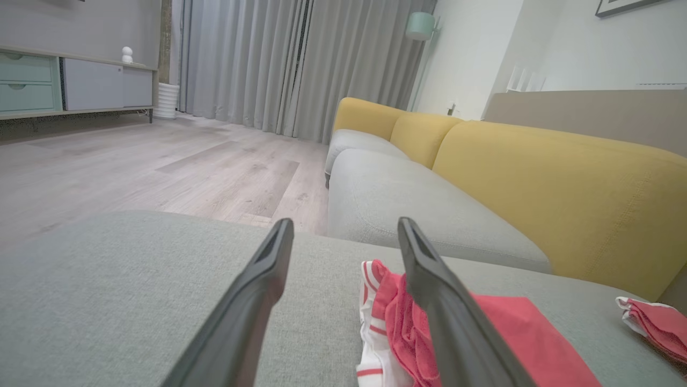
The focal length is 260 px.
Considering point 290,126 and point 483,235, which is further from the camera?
point 290,126

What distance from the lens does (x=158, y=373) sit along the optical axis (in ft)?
0.57

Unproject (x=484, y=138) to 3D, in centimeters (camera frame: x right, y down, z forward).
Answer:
(65.7, -30.9, 120.6)

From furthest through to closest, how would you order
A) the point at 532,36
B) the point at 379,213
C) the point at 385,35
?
the point at 385,35
the point at 532,36
the point at 379,213

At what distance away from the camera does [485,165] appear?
3.750 feet

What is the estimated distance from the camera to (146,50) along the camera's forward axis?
2.57 meters

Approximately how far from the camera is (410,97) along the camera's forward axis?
352.7 centimetres

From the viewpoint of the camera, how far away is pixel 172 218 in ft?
1.28

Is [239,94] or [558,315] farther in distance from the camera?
[239,94]

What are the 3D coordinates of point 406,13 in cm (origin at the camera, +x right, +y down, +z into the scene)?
(78.2, -237.9, 319.8)

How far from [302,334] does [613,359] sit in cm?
35.5

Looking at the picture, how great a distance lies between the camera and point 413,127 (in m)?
2.16

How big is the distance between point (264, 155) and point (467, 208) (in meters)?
1.90

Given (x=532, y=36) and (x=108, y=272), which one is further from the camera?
(x=532, y=36)

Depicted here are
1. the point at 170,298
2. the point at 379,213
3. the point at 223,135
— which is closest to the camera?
the point at 170,298

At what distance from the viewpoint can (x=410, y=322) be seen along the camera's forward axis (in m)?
0.20

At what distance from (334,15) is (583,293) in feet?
12.12

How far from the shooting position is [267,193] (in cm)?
152.3

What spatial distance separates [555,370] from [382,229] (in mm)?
422

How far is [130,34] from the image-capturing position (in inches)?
91.51

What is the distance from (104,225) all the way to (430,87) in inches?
122.43

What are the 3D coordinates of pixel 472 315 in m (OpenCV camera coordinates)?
(0.032, 0.027, 0.064)

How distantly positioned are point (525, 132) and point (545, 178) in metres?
0.29
